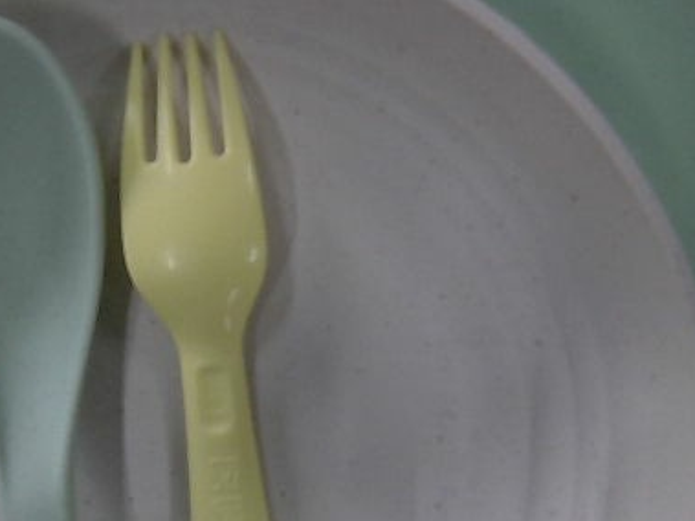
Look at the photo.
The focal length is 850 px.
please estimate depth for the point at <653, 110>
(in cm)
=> Around 17.4 cm.
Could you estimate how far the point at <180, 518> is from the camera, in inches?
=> Around 6.7 in.
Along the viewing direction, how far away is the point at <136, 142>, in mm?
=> Around 156 mm.
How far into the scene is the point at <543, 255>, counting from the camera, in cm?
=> Around 16.5 cm.
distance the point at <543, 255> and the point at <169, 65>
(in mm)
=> Around 79 mm.
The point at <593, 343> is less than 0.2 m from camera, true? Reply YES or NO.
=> YES.
